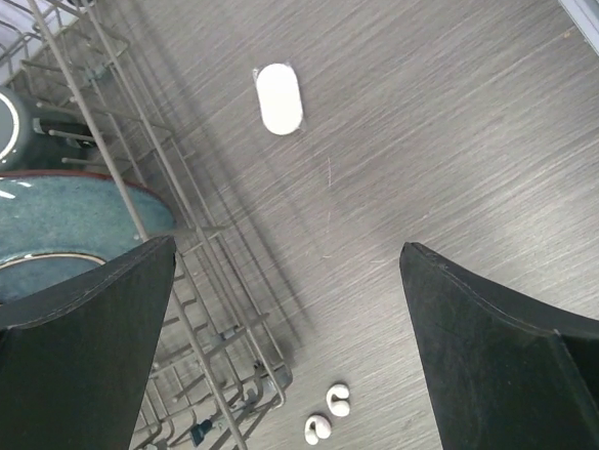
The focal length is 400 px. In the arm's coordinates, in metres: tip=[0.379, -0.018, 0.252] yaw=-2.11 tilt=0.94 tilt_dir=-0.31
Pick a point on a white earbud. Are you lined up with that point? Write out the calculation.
White earbud: pixel (338, 394)
Where the gripper would land, going straight down: (365, 230)
Error right in the picture ≈ -0.024 m
Error up in the picture ≈ -0.154 m
Picture right, in the arm's axes = (cos(yaw), sin(yaw)) = (cos(-2.11), sin(-2.11)) = (-0.513, -0.858)
Picture up, in the arm's axes = (-sin(yaw), cos(yaw)) = (0.858, -0.513)
Move = error right × picture right + error up × picture up = -0.024 × (-0.513, -0.858) + (-0.154) × (0.858, -0.513) = (-0.120, 0.100) m
New position = tip + move = (0.379, -0.018) + (-0.120, 0.100) = (0.259, 0.082) m
Distance to move = √((-0.120)² + 0.100²) = 0.156 m
Lined up (within 0.02 m)? 0.156 ≥ 0.02, so no
